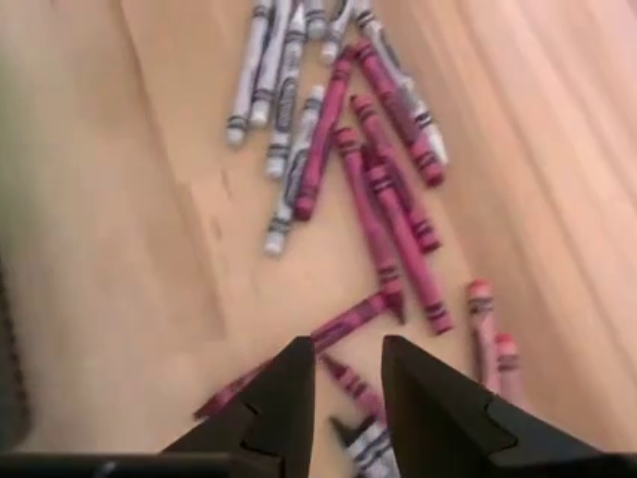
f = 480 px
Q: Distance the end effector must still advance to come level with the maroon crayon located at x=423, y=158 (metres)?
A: About 0.128 metres.
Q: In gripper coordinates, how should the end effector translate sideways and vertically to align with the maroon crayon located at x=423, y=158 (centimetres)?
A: Right: 4.2 centimetres, then up: 2.7 centimetres.
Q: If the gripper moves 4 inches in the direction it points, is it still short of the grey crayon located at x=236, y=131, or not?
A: Yes.
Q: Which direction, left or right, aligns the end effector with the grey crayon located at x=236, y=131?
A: Left.
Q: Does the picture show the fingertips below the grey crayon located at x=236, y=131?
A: Yes.
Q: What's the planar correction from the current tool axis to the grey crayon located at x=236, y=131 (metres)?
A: Left: 0.043 metres, then up: 0.038 metres.
